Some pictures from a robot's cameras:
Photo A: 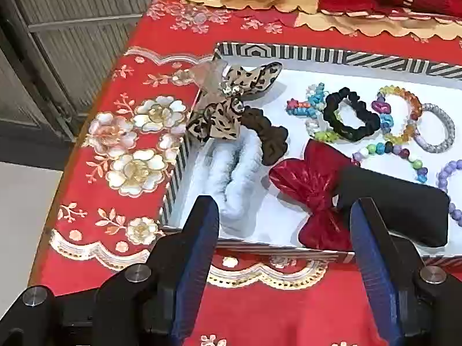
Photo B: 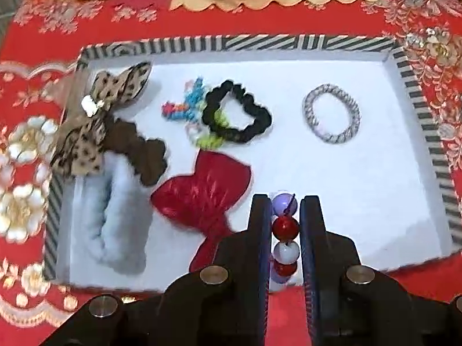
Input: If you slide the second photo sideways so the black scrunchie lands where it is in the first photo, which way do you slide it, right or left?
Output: Right.
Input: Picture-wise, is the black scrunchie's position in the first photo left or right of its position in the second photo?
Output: Right.
